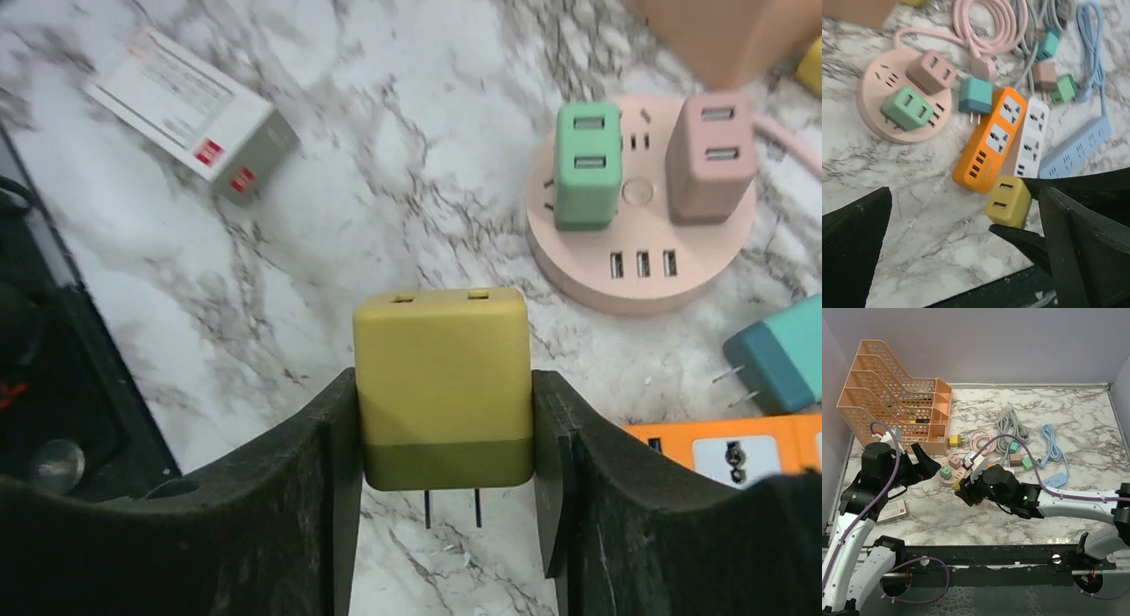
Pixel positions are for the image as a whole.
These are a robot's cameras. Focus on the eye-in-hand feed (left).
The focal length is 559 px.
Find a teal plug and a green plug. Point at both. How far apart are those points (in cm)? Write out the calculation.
Teal plug: at (797, 350), depth ≈ 24.0 cm
Green plug: at (589, 165), depth ≈ 22.3 cm
Gap across the image ≈ 12.0 cm
Depth gap = 24.0 - 22.3 = 1.7 cm
Straight-line distance = sqrt(gap across the image^2 + depth gap^2) = sqrt(12.0^2 + 1.7^2) = 12.1 cm
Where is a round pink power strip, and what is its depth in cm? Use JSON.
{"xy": [596, 271], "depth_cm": 25.8}
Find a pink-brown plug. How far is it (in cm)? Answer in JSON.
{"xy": [709, 155], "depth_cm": 21.8}
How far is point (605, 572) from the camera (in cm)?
6.9
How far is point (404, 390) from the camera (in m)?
0.12
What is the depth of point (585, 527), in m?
0.08
